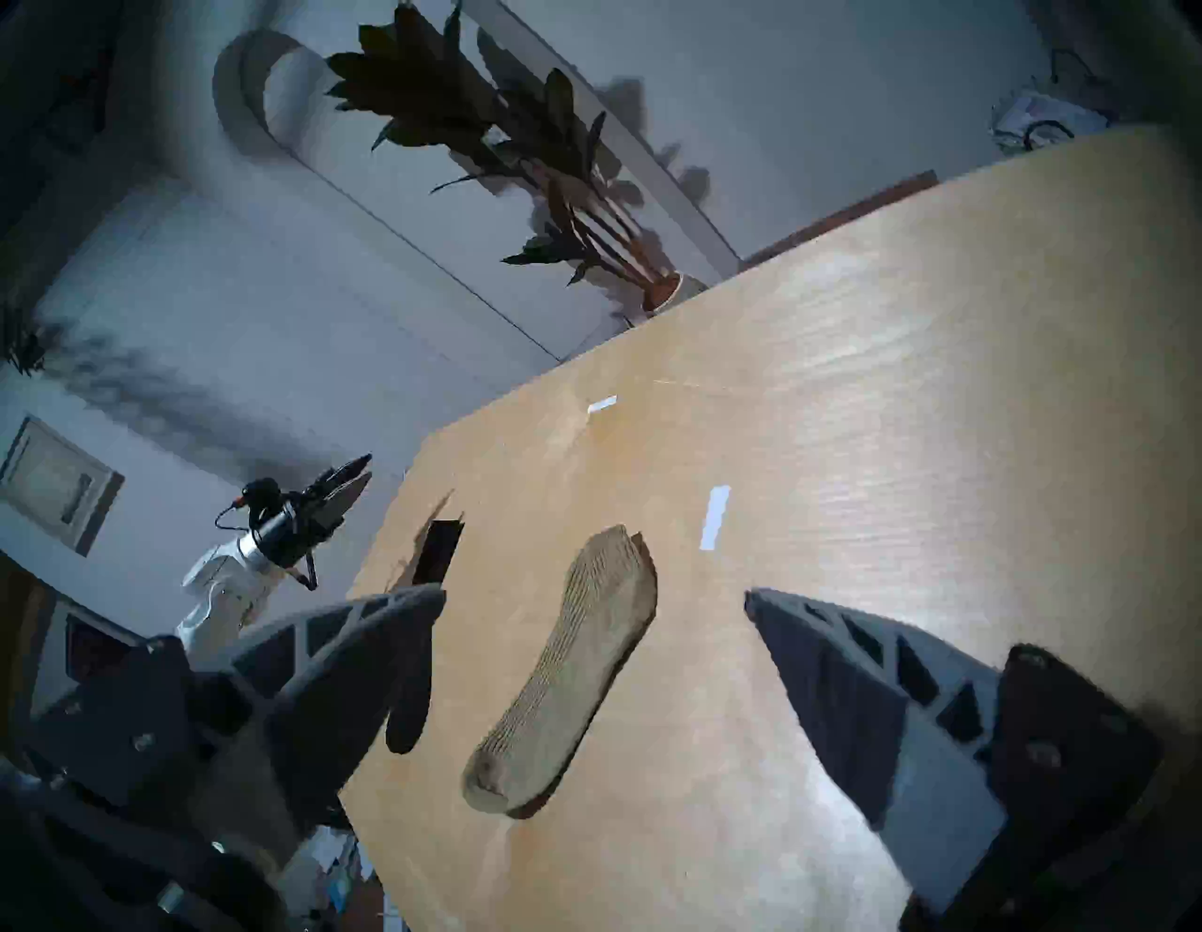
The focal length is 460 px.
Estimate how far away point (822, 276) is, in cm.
31.8
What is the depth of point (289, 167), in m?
1.897
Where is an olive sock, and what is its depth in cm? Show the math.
Location: (572, 670)
Opposite edges: (495, 813), (641, 536)
Size in the image = √((641 − 495)² + (813 − 536)²) = 313 px
Actual size ≈ 21.1 cm
Depth = focal length × actual size / size in the image = 460 × 21.1 / 313 = 31.0 cm
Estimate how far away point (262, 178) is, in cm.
184.4
